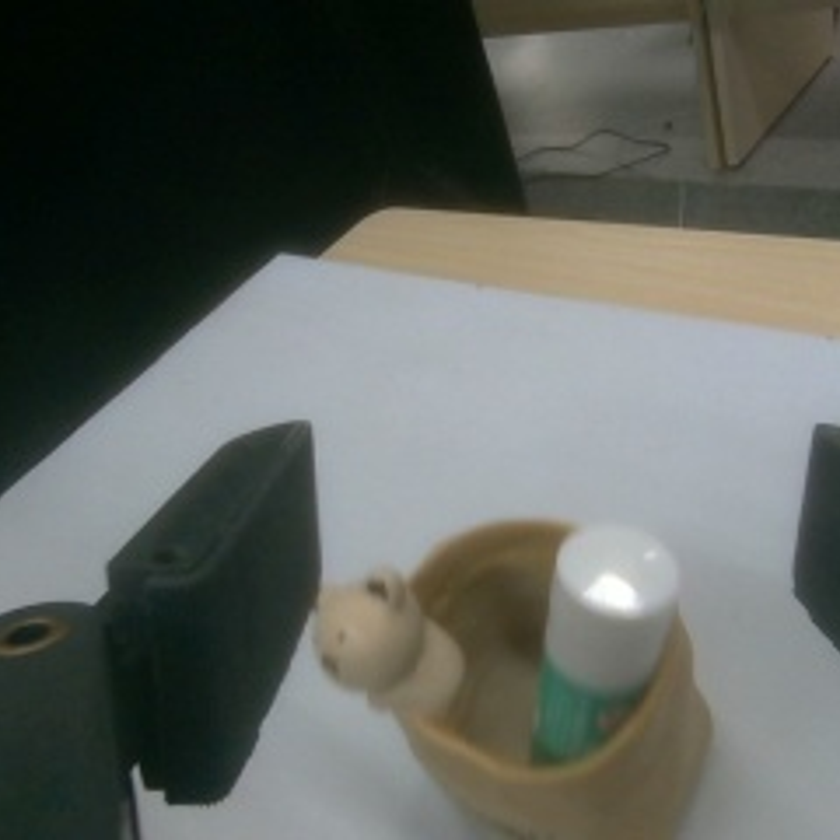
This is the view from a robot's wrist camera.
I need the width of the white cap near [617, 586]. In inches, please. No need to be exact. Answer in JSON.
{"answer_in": 1}
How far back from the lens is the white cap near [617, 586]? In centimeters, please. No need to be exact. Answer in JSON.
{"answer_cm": 16}
